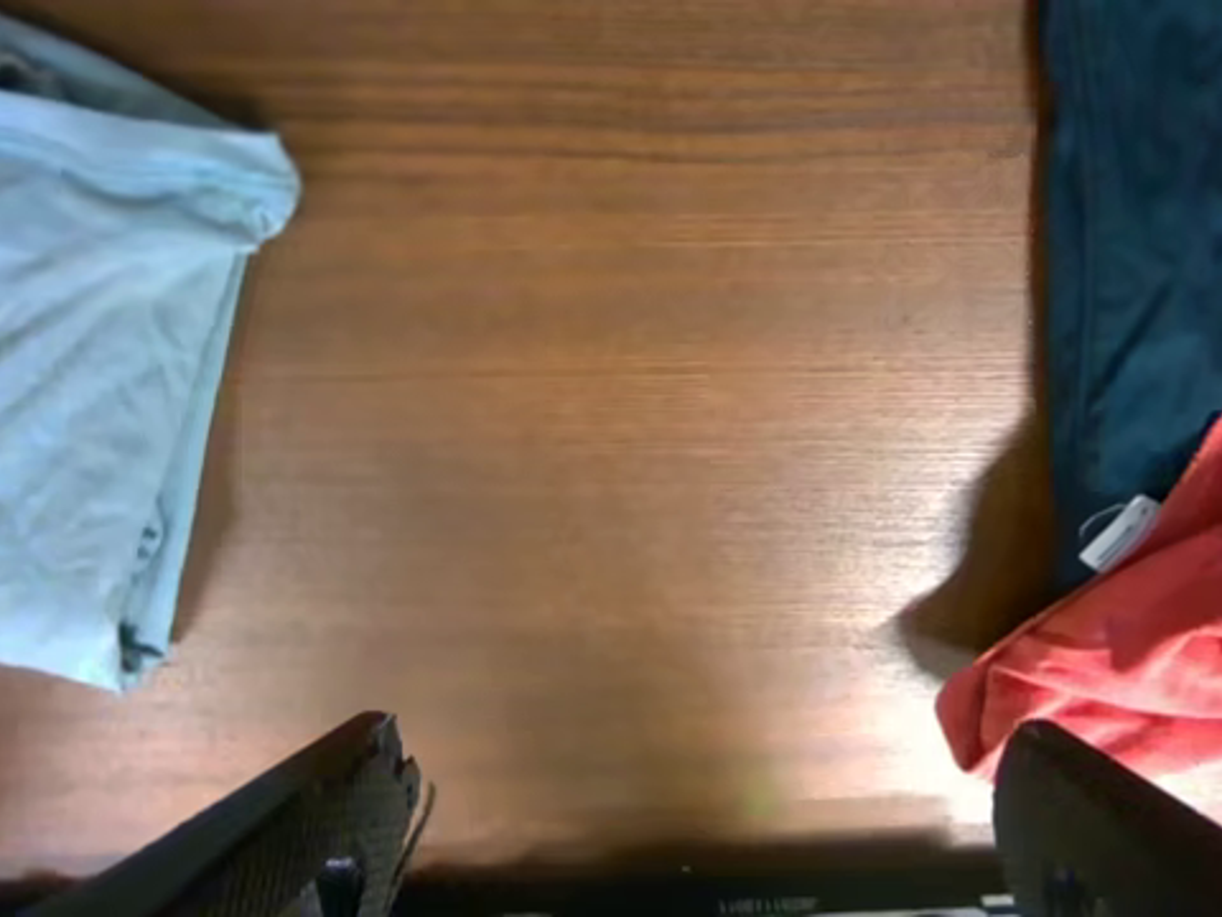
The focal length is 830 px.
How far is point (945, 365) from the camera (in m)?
0.304
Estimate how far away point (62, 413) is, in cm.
29.4
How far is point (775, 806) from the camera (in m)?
0.380
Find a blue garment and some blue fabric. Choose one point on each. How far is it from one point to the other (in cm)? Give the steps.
Blue garment: at (87, 202), depth ≈ 26.9 cm
Blue fabric: at (1174, 131), depth ≈ 25.6 cm
Gap across the image ≈ 35.0 cm
Depth gap = 26.9 - 25.6 = 1.3 cm
Total distance = sqrt(gap across the image^2 + depth gap^2) = sqrt(35.0^2 + 1.3^2) = 35.0 cm
